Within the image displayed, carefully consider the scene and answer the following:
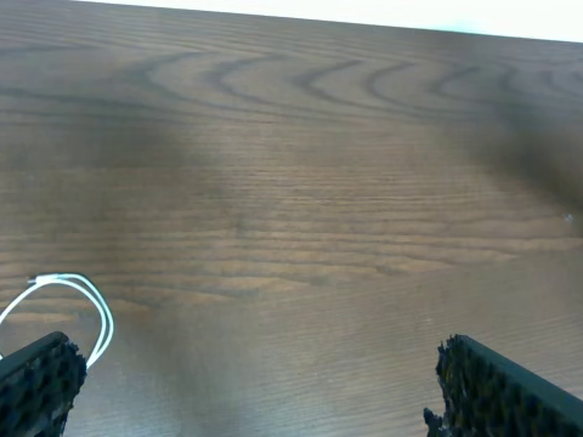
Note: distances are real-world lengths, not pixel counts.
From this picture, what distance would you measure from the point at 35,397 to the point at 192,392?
28.8cm

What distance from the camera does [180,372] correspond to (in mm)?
342

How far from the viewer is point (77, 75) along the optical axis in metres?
0.398

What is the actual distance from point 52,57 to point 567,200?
26.64 inches

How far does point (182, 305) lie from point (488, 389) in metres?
0.315

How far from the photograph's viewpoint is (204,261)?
1.249 feet

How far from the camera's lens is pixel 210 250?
1.267 ft

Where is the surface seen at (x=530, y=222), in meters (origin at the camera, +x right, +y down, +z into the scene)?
(0.311, 0.006, 0.539)

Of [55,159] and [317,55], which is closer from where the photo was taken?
[55,159]

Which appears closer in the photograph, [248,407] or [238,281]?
[248,407]

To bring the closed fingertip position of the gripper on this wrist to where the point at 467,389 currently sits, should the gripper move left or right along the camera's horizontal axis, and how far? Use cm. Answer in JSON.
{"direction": "right", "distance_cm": 4.8}

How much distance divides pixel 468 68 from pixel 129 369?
59.8 centimetres

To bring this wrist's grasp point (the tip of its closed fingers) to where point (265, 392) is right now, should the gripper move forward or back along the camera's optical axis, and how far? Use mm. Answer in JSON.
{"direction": "forward", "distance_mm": 266}

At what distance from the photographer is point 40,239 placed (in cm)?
33.7

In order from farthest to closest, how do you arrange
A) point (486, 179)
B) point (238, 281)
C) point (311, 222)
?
point (486, 179) > point (311, 222) > point (238, 281)

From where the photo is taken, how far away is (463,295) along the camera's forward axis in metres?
0.467

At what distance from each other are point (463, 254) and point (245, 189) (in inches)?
10.70

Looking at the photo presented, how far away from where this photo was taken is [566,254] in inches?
21.33

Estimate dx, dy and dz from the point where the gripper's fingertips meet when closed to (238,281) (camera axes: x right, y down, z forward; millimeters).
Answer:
(-44, 28, 291)

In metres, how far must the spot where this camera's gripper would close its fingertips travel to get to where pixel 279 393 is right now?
0.300

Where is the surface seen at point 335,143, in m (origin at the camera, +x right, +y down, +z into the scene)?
(0.052, -0.089, 0.478)

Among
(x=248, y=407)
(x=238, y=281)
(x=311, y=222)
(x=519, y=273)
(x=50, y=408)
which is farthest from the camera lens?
(x=519, y=273)

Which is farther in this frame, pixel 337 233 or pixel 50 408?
pixel 337 233

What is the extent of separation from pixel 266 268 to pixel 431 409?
0.724 ft

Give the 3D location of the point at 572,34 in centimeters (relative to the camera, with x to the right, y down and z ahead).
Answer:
(46.9, -30.8, 69.3)

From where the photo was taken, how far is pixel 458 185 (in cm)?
51.9

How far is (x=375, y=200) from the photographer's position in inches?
18.49
